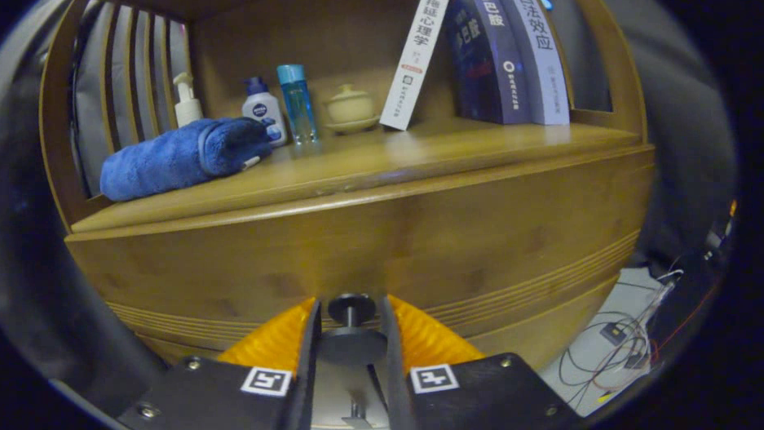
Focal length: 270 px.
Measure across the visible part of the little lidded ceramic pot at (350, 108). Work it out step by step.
Physical span ≈ 6.8 cm
Edges: (326, 111), (374, 106)
Span in pixels = √((374 - 326)² + (111 - 106)²) = 48 px
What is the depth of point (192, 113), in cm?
35.8
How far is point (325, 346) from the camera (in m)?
0.105
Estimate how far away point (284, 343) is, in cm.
9.0
